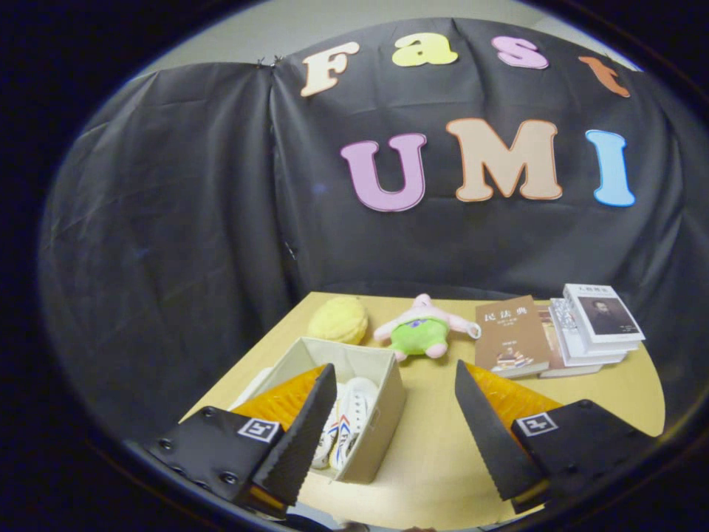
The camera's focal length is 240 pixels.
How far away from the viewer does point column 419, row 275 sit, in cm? around 91cm
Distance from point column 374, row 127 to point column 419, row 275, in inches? around 27in
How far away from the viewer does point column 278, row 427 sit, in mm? around 70mm
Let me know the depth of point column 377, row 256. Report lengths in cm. around 96cm
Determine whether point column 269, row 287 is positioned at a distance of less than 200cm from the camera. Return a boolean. true
